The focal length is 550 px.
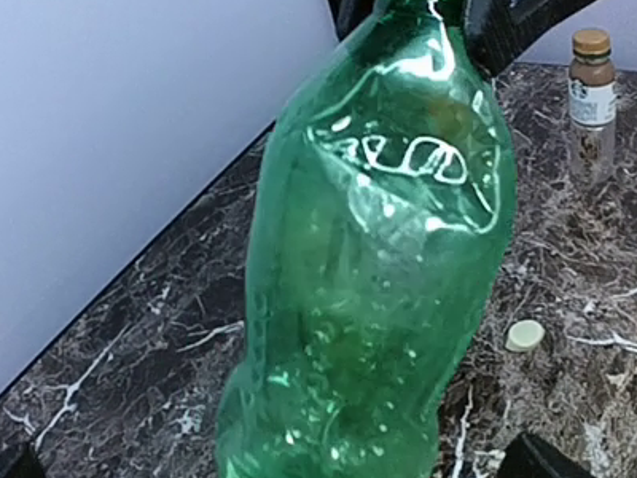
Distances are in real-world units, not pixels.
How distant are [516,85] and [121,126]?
572mm

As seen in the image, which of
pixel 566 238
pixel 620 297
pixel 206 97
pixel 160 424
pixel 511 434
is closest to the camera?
pixel 511 434

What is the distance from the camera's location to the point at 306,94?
0.124 metres

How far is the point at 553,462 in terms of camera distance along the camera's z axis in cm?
8.5

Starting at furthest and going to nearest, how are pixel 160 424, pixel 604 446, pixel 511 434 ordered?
pixel 160 424 → pixel 511 434 → pixel 604 446

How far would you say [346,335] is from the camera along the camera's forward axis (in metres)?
0.114

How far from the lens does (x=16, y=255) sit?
0.590 meters

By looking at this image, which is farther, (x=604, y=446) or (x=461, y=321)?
(x=604, y=446)

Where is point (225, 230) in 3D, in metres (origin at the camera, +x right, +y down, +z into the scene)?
(-0.120, -0.011, 0.696)

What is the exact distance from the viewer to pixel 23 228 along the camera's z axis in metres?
0.589

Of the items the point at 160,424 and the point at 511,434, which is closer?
the point at 511,434

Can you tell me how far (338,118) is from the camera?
0.376 feet

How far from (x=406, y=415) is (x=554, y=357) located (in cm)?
37.0

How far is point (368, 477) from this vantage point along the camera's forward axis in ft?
0.399

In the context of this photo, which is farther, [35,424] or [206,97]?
[206,97]

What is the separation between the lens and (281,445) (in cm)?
12.0

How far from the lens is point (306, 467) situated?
11.9 centimetres

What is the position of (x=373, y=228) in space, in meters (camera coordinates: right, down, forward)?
(0.011, -0.002, 0.110)

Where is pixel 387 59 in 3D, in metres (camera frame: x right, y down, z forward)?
(0.016, -0.039, 0.114)

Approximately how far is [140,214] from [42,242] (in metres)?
0.154

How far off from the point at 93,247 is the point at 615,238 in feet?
2.048

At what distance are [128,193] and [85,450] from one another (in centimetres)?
35.5

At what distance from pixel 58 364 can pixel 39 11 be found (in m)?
0.422
